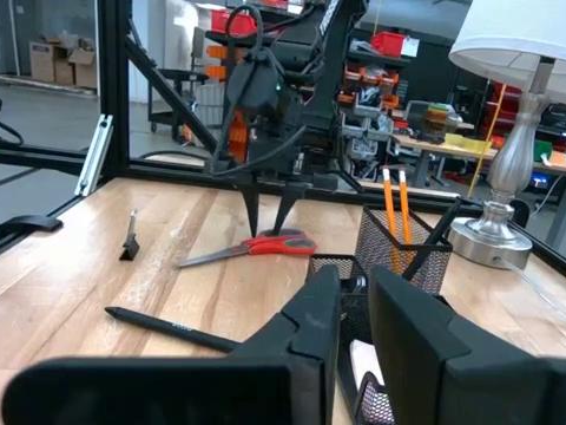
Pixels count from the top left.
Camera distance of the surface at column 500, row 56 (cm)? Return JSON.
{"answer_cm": 55.4}

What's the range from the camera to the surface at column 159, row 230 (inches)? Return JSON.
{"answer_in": 20.5}

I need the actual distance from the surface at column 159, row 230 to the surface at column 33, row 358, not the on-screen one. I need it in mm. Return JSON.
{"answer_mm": 242}

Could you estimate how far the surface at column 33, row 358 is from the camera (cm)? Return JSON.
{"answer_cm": 29.5}

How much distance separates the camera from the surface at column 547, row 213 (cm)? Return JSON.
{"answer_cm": 359.9}

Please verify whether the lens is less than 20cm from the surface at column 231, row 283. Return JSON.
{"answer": false}

